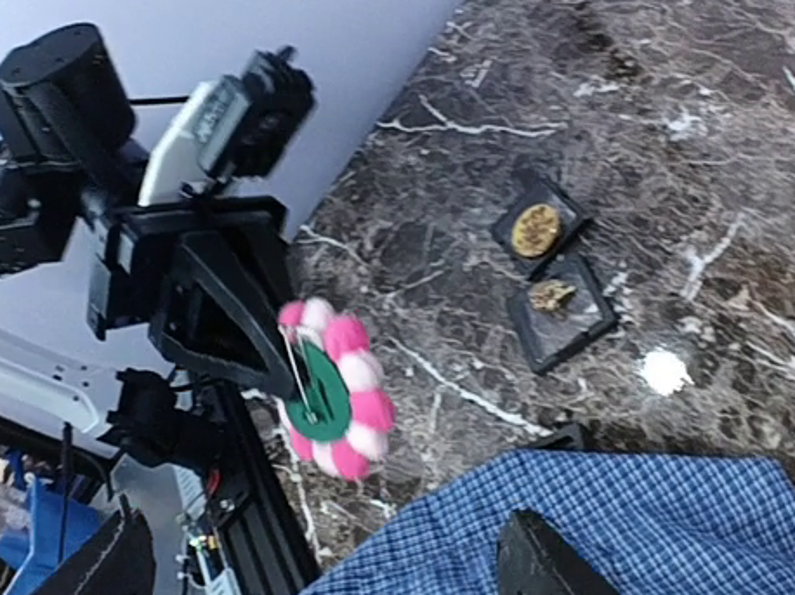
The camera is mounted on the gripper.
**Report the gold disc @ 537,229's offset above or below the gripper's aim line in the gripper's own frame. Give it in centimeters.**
9.5 centimeters down.

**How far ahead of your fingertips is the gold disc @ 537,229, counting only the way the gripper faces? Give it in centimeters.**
33.8 centimeters.

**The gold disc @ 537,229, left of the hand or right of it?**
Right.

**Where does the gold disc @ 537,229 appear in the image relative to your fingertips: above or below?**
Above.

